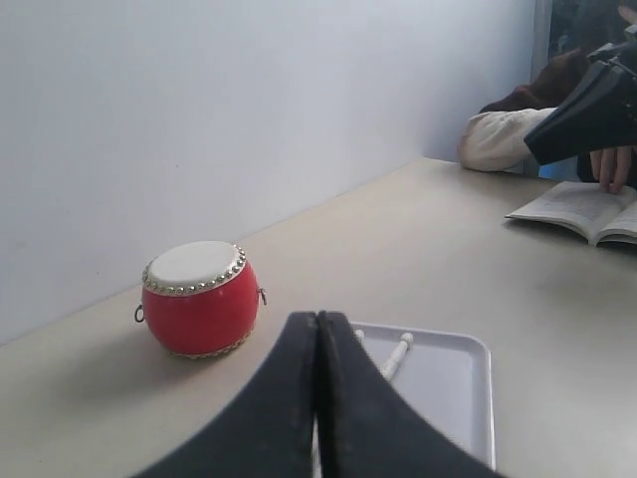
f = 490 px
Please tell me the depth of the open book near <586, 209> as seen from the camera. -> approximately 773 mm
Okay, the drum near <198, 296> versus the spot at <315, 358>: which one's closer to the camera? -> the spot at <315, 358>
Work out which of the spot at <141, 333> and the spot at <325, 129> is closer to the camera. -> the spot at <141, 333>
Identify the one closer to the camera: the spot at <529, 268> or the spot at <519, 132>. -> the spot at <529, 268>
Camera distance of the spot at <116, 253>? -> approximately 717 mm
